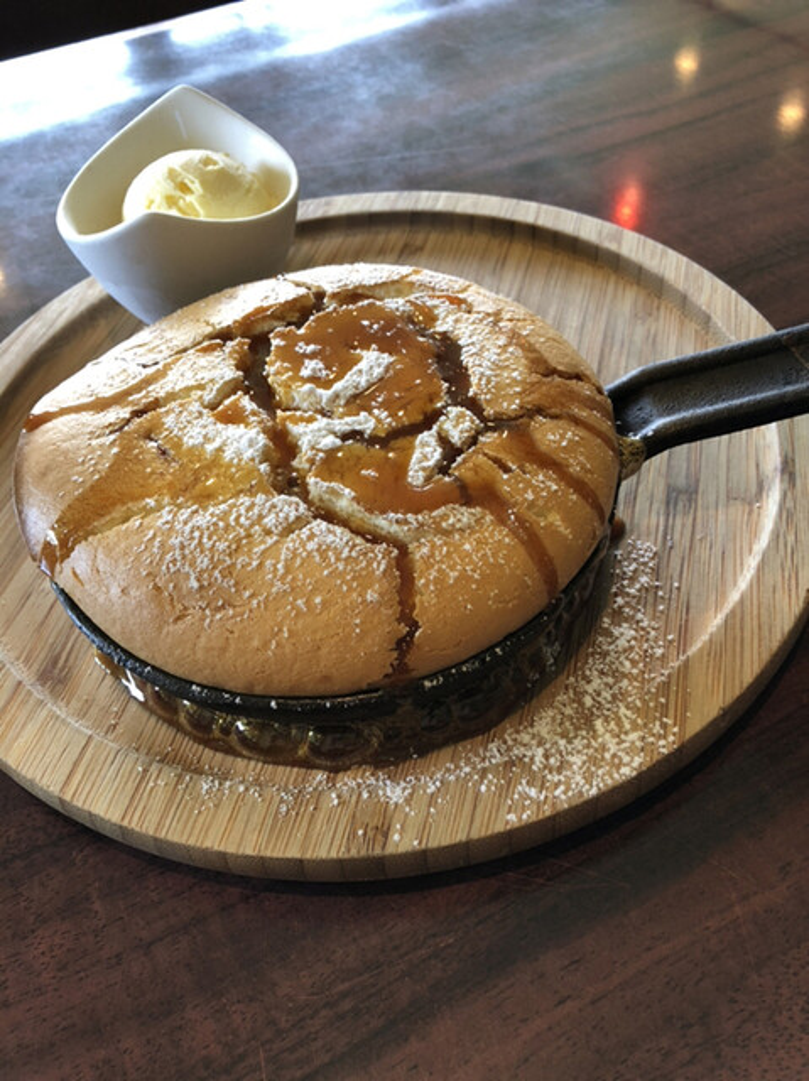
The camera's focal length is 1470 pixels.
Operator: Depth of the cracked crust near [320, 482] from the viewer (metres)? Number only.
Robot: 0.372
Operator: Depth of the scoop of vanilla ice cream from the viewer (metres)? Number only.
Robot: 0.494
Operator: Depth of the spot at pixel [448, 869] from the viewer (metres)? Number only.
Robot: 0.365
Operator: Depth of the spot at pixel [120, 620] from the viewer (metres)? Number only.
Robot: 0.367
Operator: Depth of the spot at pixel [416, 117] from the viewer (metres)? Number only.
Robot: 0.660
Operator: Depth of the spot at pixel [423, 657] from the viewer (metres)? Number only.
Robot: 0.357
